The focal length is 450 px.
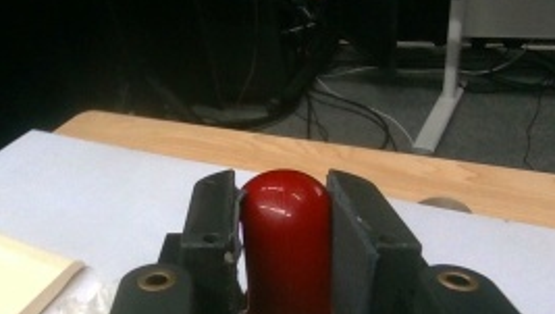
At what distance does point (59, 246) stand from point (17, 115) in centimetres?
85.7

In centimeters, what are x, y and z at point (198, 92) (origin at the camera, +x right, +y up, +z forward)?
(-32.5, 26.0, 183.6)

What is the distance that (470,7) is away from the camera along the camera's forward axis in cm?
154.0

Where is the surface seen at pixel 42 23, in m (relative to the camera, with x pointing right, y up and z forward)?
(-0.640, 0.363, 1.196)

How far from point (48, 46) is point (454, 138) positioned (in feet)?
4.26

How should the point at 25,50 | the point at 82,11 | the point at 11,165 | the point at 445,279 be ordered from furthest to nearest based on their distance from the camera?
the point at 82,11
the point at 25,50
the point at 11,165
the point at 445,279

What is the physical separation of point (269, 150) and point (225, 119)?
1316 mm

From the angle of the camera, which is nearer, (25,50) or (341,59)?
(25,50)

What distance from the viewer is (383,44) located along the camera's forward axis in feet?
5.69

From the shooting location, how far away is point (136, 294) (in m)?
0.06

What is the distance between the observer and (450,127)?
1.63 m

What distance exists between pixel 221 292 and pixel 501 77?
1989 millimetres

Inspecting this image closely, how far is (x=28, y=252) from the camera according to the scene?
1.305ft

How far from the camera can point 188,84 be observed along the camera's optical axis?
1.82 meters

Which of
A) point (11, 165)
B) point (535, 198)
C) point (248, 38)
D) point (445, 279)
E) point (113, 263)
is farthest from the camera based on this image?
point (248, 38)

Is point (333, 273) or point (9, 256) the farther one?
point (9, 256)

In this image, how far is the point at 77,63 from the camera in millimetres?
1336

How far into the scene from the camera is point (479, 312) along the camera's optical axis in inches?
2.51

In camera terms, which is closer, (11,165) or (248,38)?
(11,165)

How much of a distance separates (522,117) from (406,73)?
0.53m

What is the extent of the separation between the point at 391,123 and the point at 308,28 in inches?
21.74

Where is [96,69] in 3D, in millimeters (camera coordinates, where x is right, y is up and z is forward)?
(-583, 281, 1422)

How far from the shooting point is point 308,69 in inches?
77.51
